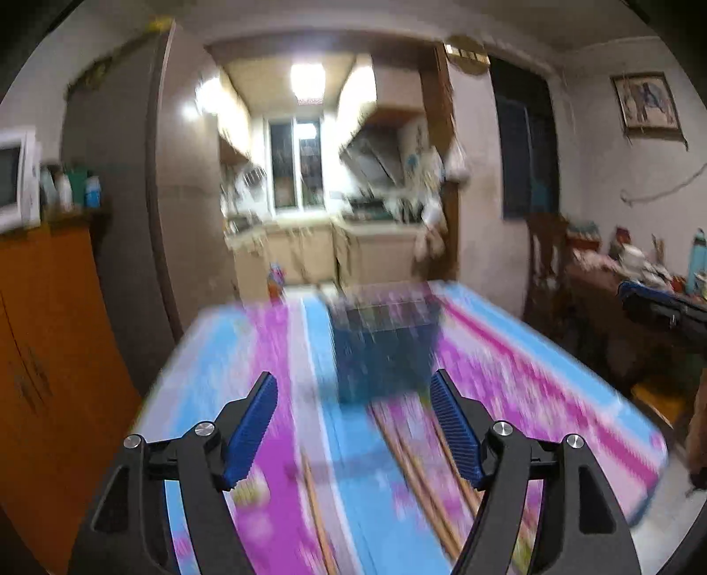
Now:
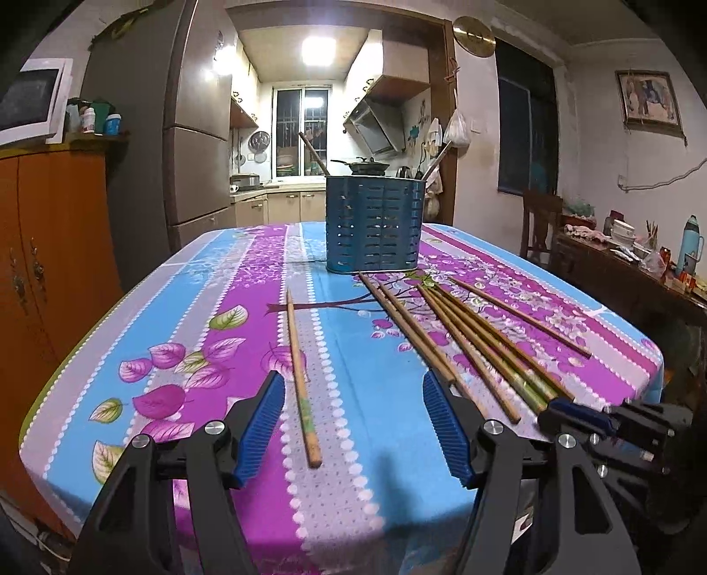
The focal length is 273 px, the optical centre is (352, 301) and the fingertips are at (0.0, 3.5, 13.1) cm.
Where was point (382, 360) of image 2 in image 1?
[402, 542]
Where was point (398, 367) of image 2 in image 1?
[418, 547]
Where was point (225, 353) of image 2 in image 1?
[256, 539]
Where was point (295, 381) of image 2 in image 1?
[326, 566]
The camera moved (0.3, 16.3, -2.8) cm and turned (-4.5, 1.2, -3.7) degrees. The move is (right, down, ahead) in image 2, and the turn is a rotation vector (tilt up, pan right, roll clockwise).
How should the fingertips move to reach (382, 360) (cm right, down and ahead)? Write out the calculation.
Same point in image 1: (402, 542)
Lens distortion: too large to triangulate
Depth by eye ~ 21.8 cm
Right of the camera = (x - centre x) * depth / focal length = (382 - 352) * 21.8 / 273 = 2.4 cm
Down from the camera = (y - centre y) * depth / focal length = (360 - 301) * 21.8 / 273 = 4.7 cm
Offset = (right, down, depth) - fingertips = (2.4, 4.7, 21.8) - (0.0, 3.5, 13.1) = (2.4, 1.2, 8.7) cm
Between the fingers? no
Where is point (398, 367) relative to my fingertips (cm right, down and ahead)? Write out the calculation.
Same point in image 1: (418, 547)
Lens distortion: too large to triangulate
Depth by eye ~ 21.1 cm
Right of the camera ~ 3.7 cm
Down from the camera ~ 5.3 cm
Offset = (right, down, depth) - fingertips = (3.7, 5.3, 21.1) - (0.0, 3.5, 13.1) = (3.7, 1.8, 8.0) cm
Between the fingers? no
